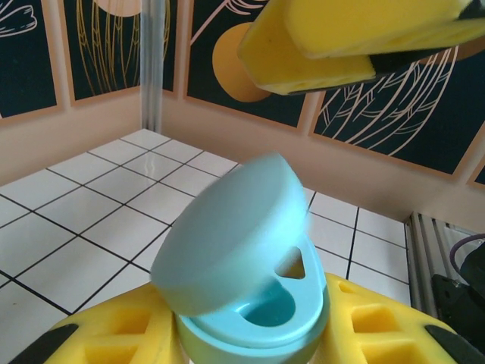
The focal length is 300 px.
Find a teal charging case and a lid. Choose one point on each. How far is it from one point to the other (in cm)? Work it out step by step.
Teal charging case: pixel (238, 272), depth ~ 5.6 cm
Lid: pixel (224, 248), depth ~ 5.9 cm
Offset in the image plane ~ 0.5 cm
Depth offset = 5.9 - 5.6 = 0.3 cm
Distance = sqrt(offset in the image plane**2 + depth offset**2) = sqrt(0.5**2 + 0.3**2) = 0.6 cm
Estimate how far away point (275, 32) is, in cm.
10.8
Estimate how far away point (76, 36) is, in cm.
58.1
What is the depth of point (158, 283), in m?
0.069
